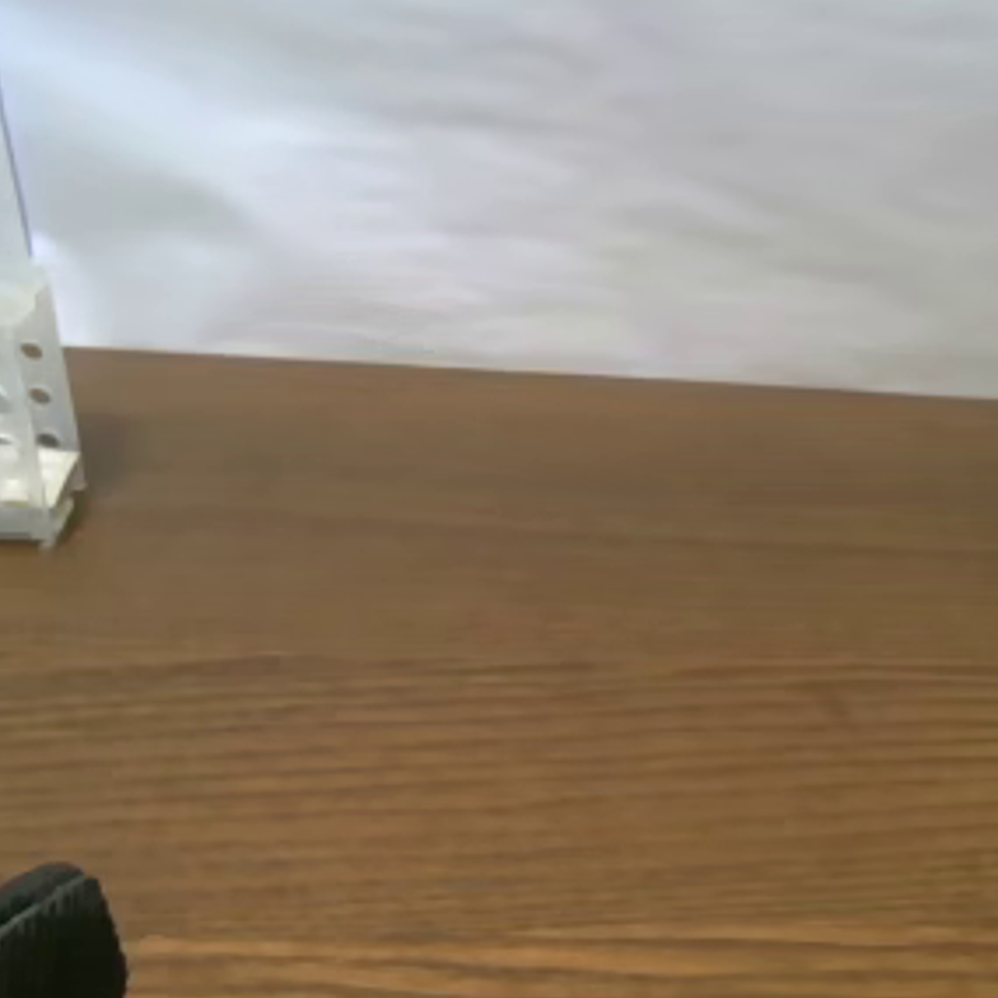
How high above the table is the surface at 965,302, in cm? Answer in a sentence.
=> It's 5.8 centimeters up.
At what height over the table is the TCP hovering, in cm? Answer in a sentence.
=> The tips are 16.9 centimeters up.
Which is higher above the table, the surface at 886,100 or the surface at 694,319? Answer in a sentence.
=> It's the surface at 886,100.
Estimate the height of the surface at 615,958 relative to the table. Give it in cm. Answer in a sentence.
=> It's 0.0 centimeters up.
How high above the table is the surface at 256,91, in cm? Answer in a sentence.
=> It's 13.1 centimeters up.
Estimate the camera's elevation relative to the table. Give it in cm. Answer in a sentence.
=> It's 24.8 centimeters up.
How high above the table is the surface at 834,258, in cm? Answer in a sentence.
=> It's 7.5 centimeters up.
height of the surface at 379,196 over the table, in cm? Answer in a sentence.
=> Its height is 8.7 centimeters.
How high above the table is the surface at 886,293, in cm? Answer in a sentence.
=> It's 5.9 centimeters up.
